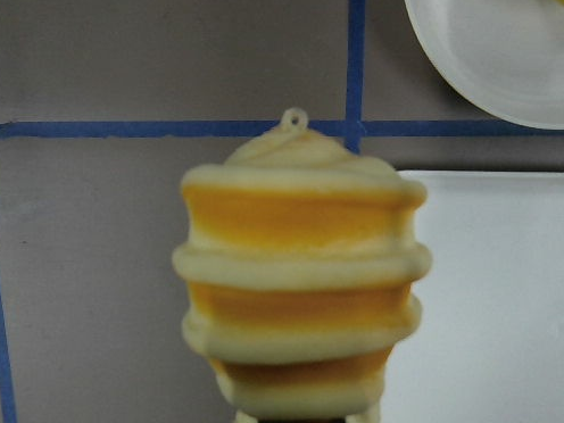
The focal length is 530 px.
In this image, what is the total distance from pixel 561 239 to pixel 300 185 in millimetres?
304

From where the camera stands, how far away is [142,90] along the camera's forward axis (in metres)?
0.33

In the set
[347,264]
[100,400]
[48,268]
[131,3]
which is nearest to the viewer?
[347,264]

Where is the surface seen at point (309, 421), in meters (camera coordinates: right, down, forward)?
(0.007, 0.053, 0.133)

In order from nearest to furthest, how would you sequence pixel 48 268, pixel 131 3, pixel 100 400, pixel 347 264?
pixel 347 264 → pixel 131 3 → pixel 48 268 → pixel 100 400

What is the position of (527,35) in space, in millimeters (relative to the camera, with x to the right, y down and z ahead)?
(147, -105, 328)

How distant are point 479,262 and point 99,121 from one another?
264 mm

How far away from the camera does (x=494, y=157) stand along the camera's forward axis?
1.143ft

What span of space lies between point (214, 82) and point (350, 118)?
0.09m

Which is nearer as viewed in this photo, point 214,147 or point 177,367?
point 214,147

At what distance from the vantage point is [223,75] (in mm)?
326

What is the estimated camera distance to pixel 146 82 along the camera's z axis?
1.063ft

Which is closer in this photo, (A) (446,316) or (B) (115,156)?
(B) (115,156)

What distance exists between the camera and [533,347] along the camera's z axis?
37.7 centimetres

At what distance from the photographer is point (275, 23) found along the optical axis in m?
0.32

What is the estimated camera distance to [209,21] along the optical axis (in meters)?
0.32

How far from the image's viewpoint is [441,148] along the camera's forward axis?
345 millimetres

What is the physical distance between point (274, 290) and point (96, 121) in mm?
248

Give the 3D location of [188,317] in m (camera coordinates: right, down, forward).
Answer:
(-0.023, 0.026, 0.126)

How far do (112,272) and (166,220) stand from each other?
0.05m

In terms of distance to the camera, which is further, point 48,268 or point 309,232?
point 48,268

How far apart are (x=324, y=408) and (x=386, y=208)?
0.179 feet

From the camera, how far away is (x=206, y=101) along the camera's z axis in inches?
12.95
